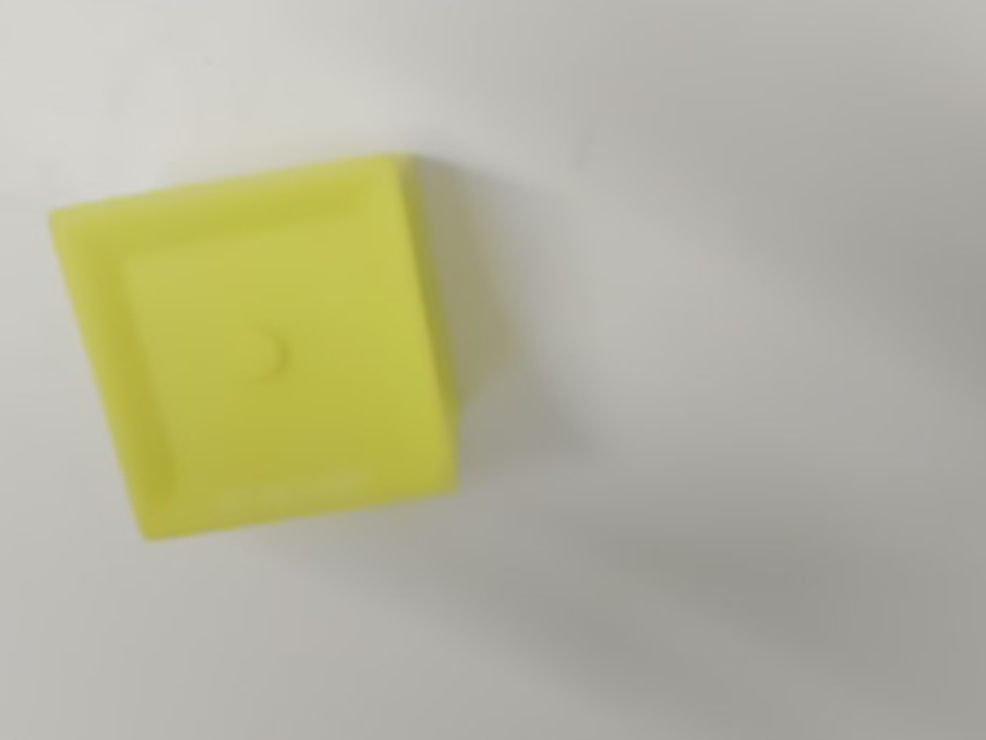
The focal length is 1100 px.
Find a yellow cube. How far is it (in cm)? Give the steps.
Position in the image: (256, 308)
Endpoints: (230, 182), (288, 515)
Span in the image = √((288 − 230)² + (515 − 182)²) = 338 px
Physical span ≈ 5.4 cm
Depth = focal length × physical span ÷ span in the image = 1100 × 5.4 ÷ 338 = 17.6 cm
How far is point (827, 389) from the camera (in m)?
0.230
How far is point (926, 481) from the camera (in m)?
0.235
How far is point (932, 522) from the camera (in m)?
0.238
